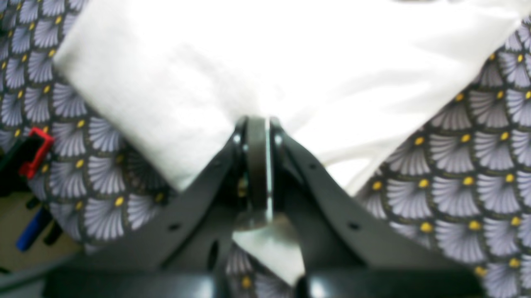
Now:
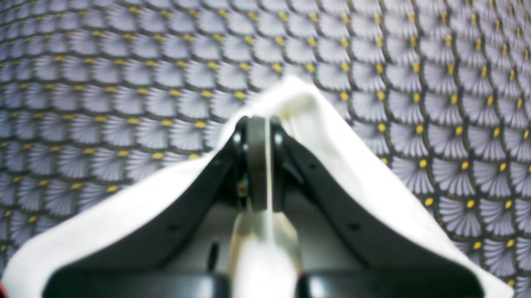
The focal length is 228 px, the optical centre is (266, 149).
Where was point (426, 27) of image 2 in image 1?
out of view
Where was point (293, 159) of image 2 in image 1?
on the gripper
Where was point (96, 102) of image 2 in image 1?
out of view
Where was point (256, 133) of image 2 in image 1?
moved
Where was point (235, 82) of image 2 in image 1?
out of view
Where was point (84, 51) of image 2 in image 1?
out of view
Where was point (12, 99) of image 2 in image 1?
out of view
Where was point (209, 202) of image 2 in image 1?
on the gripper
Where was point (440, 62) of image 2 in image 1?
out of view
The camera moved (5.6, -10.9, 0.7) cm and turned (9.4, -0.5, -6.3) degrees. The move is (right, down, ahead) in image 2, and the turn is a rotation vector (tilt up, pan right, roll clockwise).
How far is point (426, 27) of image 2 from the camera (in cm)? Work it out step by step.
Match in image 1: out of view, so can't triangulate
Depth ≈ 20.6 cm
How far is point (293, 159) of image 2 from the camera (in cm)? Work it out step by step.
Match in image 1: it moves with the camera, so can't triangulate
Depth ≈ 8.6 cm
